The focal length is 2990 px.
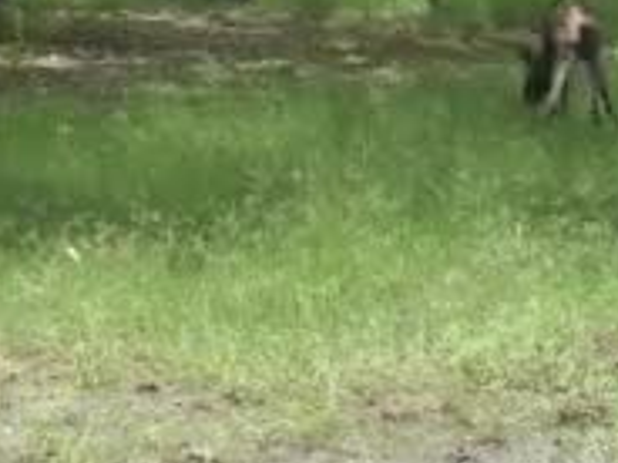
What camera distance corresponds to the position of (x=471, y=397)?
43.1 ft

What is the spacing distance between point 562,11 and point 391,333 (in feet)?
22.0

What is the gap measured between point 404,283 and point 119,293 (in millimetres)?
1500

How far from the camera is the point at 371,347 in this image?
13773 millimetres

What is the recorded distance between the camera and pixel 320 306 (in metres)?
14.4

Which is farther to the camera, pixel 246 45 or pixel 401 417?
pixel 246 45

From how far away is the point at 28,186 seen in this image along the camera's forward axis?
17.2 metres

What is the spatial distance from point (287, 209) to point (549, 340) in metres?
2.78

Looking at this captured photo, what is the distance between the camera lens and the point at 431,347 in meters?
13.8

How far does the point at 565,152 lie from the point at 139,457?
769cm

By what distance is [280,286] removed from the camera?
48.2ft

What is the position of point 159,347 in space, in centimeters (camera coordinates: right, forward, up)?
(-68, 1359, -53)

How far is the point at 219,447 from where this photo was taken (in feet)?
39.5

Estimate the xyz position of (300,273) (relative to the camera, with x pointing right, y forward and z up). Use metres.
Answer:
(-0.04, 14.96, -0.21)

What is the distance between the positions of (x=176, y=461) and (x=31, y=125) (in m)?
7.86

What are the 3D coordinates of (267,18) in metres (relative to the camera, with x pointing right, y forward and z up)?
(-0.38, 26.96, 1.92)

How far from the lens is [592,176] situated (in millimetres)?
18076

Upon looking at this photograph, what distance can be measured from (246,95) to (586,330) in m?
7.50

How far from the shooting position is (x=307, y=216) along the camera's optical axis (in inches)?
639
